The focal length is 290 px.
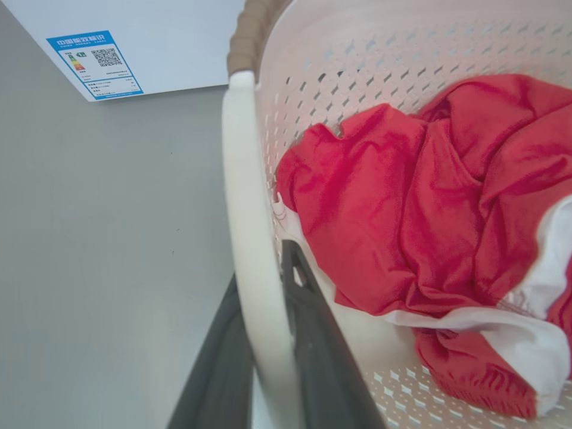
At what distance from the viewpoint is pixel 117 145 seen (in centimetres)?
23.2

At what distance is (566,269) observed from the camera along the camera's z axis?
6.20 inches

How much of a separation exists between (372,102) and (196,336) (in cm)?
21.6

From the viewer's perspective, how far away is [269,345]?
0.066m

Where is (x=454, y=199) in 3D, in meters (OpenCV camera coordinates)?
(0.109, -0.010, 0.193)

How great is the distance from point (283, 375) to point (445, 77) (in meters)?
0.216

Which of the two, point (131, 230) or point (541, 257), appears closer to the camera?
point (541, 257)

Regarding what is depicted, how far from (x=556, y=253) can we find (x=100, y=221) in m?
0.296

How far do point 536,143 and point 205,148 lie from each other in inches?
8.89

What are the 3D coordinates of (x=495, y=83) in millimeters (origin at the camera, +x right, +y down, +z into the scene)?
(142, -89, 196)

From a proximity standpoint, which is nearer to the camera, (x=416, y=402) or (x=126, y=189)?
(x=416, y=402)

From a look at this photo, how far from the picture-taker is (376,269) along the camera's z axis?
0.667 feet

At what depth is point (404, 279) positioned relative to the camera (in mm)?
199

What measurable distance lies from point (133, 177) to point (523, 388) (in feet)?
0.908

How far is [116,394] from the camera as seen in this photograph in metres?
0.211

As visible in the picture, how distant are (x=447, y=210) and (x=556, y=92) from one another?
100 millimetres

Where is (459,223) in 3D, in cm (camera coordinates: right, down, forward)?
(11.0, 0.5, 19.0)

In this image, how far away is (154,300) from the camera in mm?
221

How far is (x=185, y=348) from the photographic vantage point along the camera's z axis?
0.219m

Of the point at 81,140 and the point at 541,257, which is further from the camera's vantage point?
the point at 81,140

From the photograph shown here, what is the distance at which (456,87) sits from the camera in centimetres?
20.6
